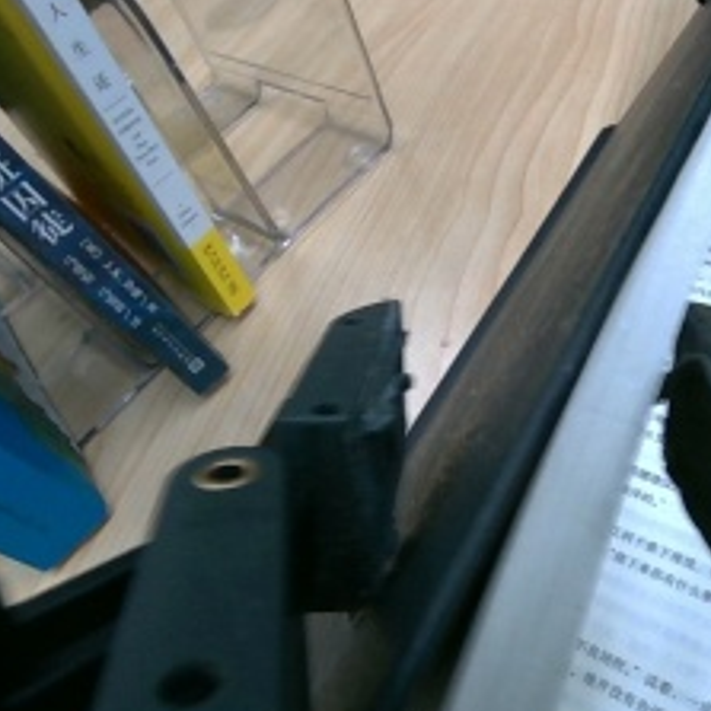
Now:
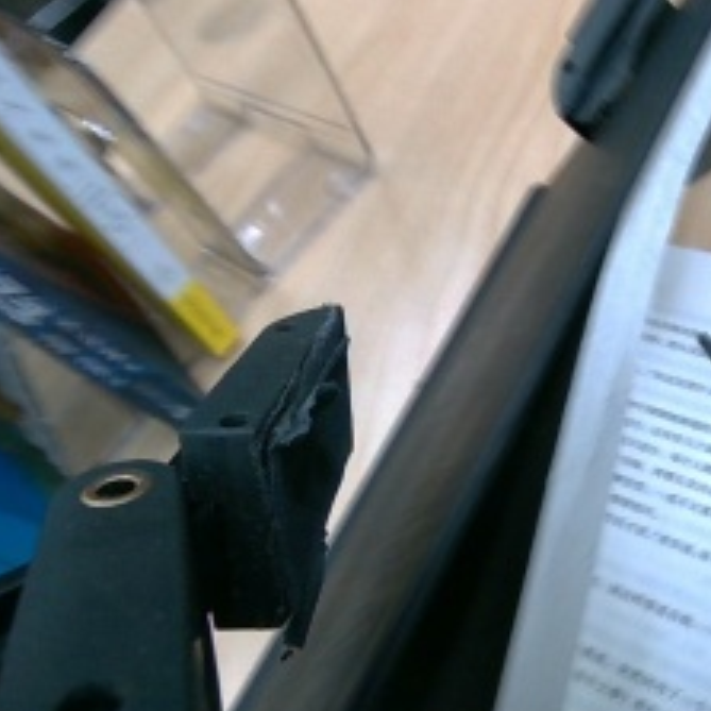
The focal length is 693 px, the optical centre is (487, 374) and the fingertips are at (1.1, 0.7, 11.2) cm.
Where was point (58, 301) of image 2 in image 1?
[83, 228]
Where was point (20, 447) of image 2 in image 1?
[20, 400]
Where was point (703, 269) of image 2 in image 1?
out of view
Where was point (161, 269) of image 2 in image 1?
[185, 212]
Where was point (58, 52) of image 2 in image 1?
out of view
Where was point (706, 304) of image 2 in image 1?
out of view
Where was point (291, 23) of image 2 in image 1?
out of view
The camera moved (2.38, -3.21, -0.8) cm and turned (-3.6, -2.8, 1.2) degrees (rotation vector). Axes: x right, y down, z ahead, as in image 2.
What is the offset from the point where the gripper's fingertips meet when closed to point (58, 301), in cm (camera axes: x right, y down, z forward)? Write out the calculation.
Same point in image 1: (83, 228)
Lens distortion: small
With the camera's turn undone = (83, 228) rotated by (3.6, 2.8, -1.2) degrees = (118, 195)
Shift in y = 195 - 301 = -106 px
Pixels from centre = 195 - 374 = -179 px
Depth = (focal length × move down - pixels from centre × move ahead) / shift = (693 × (-3.21) - (-179) × (-0.8)) / (-106) = (-2224.53 - 143.2) / (-106) = -2367.73 / (-106) = 22.3 cm
Right of the camera = (x - centre x) × depth / focal length = (58 - 487) × 22.3 / 693 = -13.8 cm
Down from the camera = (y - centre y) × depth / focal length = (301 - 374) × 22.3 / 693 = -2.3 cm
Offset = (right, down, depth) - fingertips = (-13.8, -2.3, 22.3) - (1.1, 0.7, 11.2) = (-14.9, -3.0, 11.1) cm
Is that point where the fingertips would close? no
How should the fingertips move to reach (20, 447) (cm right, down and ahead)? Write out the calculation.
Same point in image 1: (20, 400)
Lens distortion: small
With the camera's turn undone = (20, 400) rotated by (3.6, 2.8, -1.2) degrees = (68, 365)
Shift in y = 365 - 447 = -82 px
Pixels from centre = 365 - 374 = -9 px
Depth = (focal length × move down - pixels from centre × move ahead) / shift = (693 × (-3.21) - (-9) × (-0.8)) / (-82) = (-2224.53 - 7.2) / (-82) = -2231.73 / (-82) = 27.2 cm
Right of the camera ≈ -18.5 cm
Down from the camera ≈ 2.9 cm
Offset = (right, down, depth) - fingertips = (-18.5, 2.9, 27.2) - (1.1, 0.7, 11.2) = (-19.6, 2.2, 16.0) cm
Is that point where the fingertips would close? no
